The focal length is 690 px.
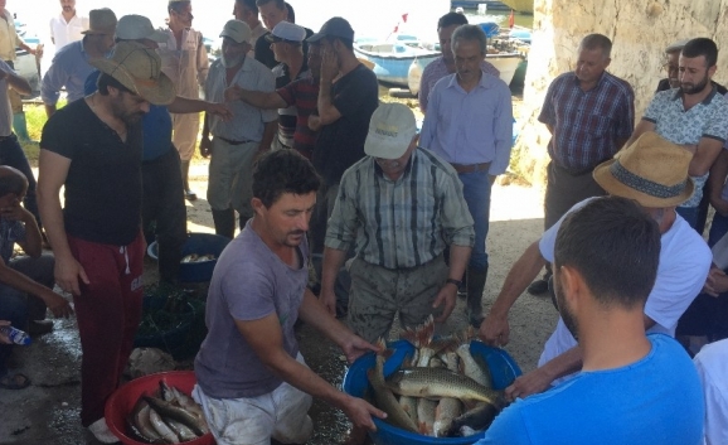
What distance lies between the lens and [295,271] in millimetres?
3234

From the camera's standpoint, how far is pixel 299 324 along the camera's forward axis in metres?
5.90

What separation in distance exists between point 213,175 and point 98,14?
192cm

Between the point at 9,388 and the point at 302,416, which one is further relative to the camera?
the point at 9,388

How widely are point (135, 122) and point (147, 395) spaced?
1.73 meters

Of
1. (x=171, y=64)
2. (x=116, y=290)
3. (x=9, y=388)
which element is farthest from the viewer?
(x=171, y=64)

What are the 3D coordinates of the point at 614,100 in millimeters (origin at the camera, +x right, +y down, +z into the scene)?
(2129, -1041, 5907)

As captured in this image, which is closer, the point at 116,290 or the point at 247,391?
the point at 247,391

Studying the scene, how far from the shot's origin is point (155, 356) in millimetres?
5073

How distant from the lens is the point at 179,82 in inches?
327

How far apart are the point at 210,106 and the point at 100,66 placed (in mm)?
2461

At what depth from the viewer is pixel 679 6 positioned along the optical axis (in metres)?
7.20

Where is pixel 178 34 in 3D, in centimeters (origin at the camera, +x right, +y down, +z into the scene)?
(-228, -231, 838)

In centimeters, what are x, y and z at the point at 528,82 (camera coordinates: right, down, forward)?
(231, -197, 974)

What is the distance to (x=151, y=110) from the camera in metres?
5.77

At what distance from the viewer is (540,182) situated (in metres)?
9.42

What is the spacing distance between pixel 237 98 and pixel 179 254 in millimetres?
1556

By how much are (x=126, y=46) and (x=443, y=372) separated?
263 centimetres

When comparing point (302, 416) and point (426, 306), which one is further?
point (426, 306)

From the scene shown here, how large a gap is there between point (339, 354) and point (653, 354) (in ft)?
12.7

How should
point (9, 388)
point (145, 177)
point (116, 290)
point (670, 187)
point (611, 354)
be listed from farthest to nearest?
point (145, 177), point (9, 388), point (116, 290), point (670, 187), point (611, 354)

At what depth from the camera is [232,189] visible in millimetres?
6739

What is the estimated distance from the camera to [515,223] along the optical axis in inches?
334
